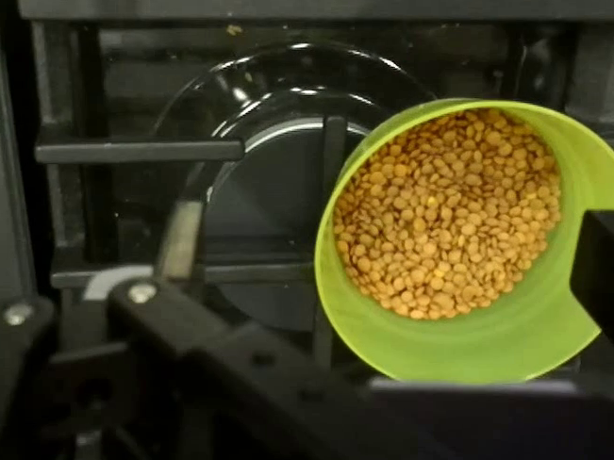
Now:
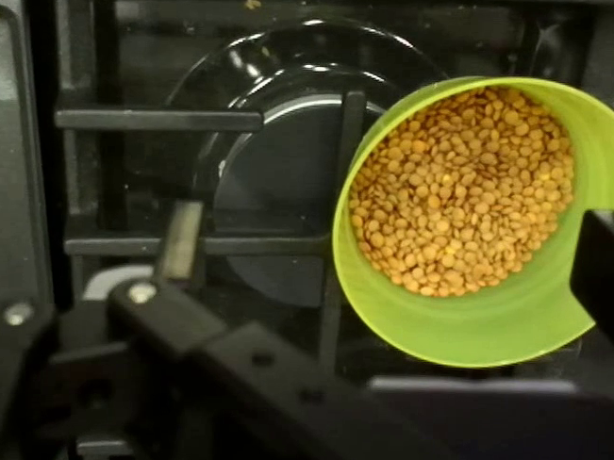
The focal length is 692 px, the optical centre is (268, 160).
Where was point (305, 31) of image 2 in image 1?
[289, 54]
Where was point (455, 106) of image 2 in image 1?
[435, 128]
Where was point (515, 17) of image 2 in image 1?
[499, 33]
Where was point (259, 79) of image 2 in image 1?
[247, 103]
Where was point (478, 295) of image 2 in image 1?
[469, 317]
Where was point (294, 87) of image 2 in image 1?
[278, 111]
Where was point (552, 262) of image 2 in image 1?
[544, 279]
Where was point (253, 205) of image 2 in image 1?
[240, 231]
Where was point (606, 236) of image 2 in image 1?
on the gripper
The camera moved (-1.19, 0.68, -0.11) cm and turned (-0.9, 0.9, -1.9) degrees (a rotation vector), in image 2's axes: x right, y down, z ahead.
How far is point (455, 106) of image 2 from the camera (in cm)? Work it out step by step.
In image 1: (435, 128)
Lens distortion: small
With the camera's turn undone = (435, 128) rotated by (0.9, -0.9, 1.9) degrees = (425, 123)
Disparity in x = 425 − 455 = -30 px
Pixels from centre = 425 − 268 = 157 px
Depth = (focal length × move right − pixels from centre × move ahead) / disparity = (692 × (-1.19) − 157 × (-0.11)) / (-30) = (-823.48 − (-17.27)) / (-30) = -806.21 / (-30) = 26.9 cm
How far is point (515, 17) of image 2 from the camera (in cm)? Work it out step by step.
In image 1: (499, 33)
Lens distortion: small
With the camera's turn undone = (499, 33) rotated by (0.9, -0.9, 1.9) degrees = (492, 30)
Disparity in x = 492 − 515 = -23 px
Pixels from centre = 492 − 268 = 224 px
Depth = (focal length × move right − pixels from centre × move ahead) / disparity = (692 × (-1.19) − 224 × (-0.11)) / (-23) = (-823.48 − (-24.64)) / (-23) = -798.84 / (-23) = 34.7 cm
